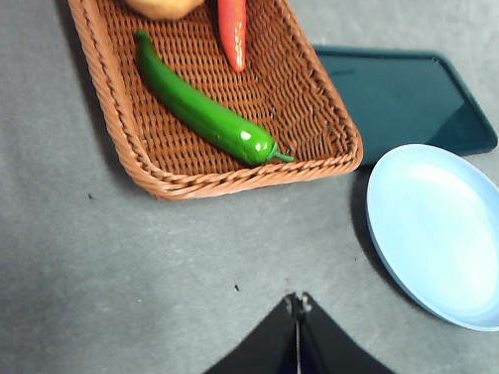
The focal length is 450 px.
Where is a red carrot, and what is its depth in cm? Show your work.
Position in the image: (231, 19)
Edge pixels: (218, 25), (246, 24)
Span in the image = √((246 - 218)² + (25 - 24)²) = 28 px
Real span ≈ 2.5 cm
Distance from the camera = focal length · real span / span in the image = 450 · 2.5 / 28 = 40.2 cm
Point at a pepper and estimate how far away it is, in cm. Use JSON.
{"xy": [203, 107], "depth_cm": 35.0}
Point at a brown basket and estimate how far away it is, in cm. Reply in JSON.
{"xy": [121, 126], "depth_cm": 28.8}
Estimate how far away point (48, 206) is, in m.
0.304
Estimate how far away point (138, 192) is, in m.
0.336
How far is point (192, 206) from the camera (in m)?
0.350
